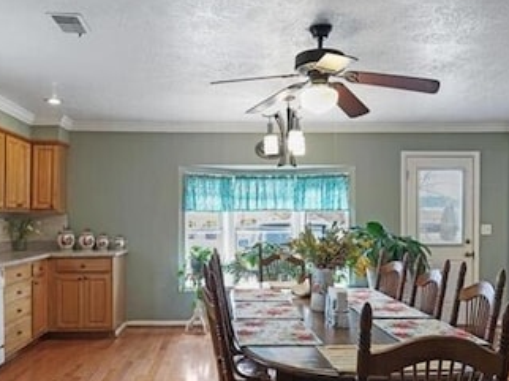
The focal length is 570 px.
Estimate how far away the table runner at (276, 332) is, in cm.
251.0
